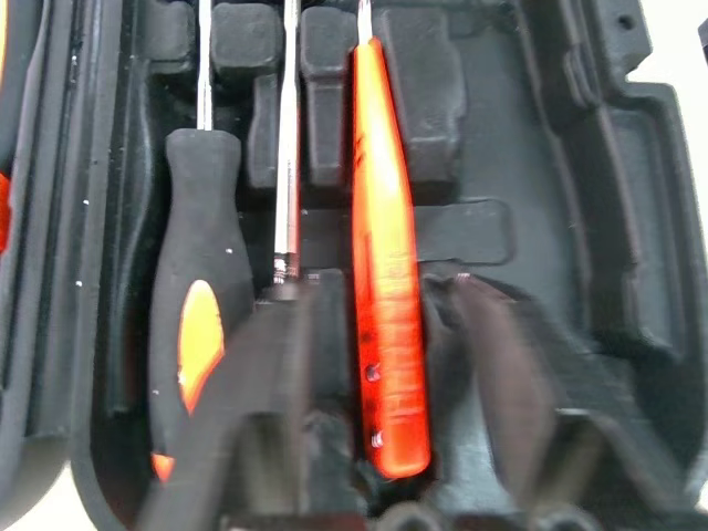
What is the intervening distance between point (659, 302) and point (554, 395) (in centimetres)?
5.5

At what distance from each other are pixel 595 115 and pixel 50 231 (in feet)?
0.446

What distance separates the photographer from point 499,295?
9.8cm

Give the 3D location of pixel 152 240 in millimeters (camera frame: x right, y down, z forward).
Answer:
(-47, -6, 102)

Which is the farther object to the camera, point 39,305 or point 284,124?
point 284,124

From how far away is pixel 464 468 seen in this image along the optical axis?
0.307ft

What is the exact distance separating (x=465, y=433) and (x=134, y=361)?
0.073 metres

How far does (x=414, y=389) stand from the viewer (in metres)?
0.094

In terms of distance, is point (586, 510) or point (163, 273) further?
point (163, 273)

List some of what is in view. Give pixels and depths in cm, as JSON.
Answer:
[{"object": "slim orange tester screwdriver", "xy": [381, 278], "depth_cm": 9.8}]

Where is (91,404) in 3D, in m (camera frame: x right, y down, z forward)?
(-0.052, 0.027, 0.087)

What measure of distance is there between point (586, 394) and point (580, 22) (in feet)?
0.343

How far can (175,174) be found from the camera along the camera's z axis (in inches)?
4.05

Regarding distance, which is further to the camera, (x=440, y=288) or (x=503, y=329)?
(x=440, y=288)

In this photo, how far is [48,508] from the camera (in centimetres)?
10.5

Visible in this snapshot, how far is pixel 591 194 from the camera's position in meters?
0.121

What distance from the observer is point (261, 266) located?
4.34 inches

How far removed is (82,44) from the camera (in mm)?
104
